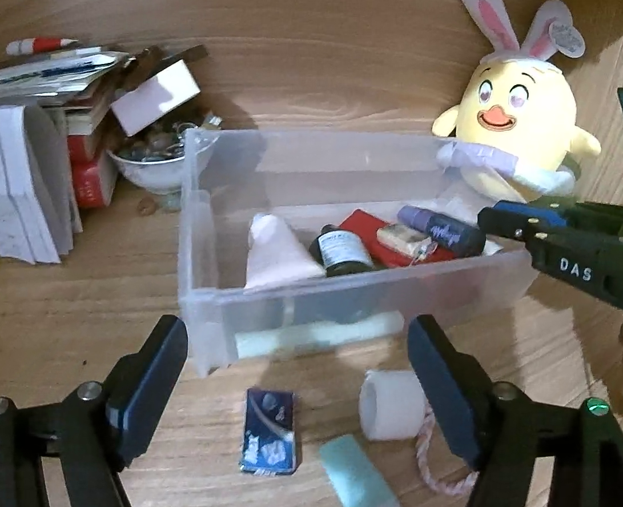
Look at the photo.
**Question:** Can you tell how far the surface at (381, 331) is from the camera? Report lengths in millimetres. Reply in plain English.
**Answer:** The z-distance from the camera to the surface at (381, 331) is 218 mm.

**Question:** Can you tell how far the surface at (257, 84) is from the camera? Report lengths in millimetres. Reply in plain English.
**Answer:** The surface at (257, 84) appears at a camera distance of 335 mm.

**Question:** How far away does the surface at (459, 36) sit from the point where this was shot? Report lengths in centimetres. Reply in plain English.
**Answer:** Relative to the camera, the surface at (459, 36) sits at a depth of 34.4 cm.

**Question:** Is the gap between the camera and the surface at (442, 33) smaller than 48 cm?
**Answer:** yep

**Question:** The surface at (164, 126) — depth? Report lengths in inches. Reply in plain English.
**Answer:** The surface at (164, 126) is at a depth of 11.0 in.

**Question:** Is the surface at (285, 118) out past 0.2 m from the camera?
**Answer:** yep

